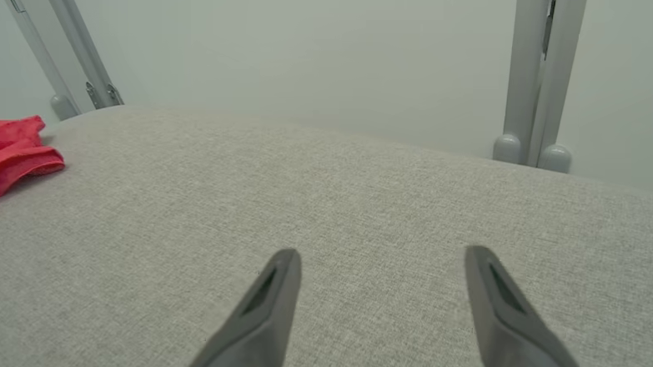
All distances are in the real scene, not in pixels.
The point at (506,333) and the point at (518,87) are 544mm apart.
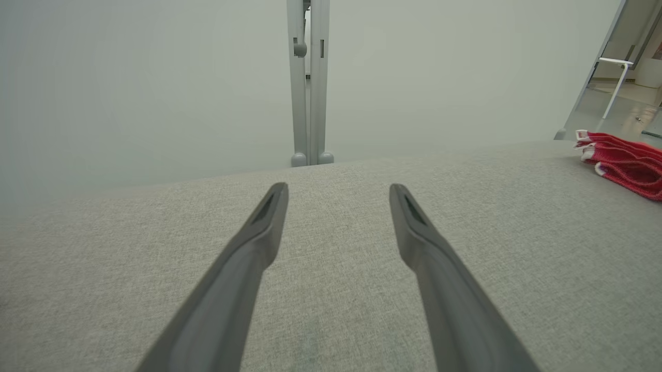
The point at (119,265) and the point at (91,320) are 43mm apart.
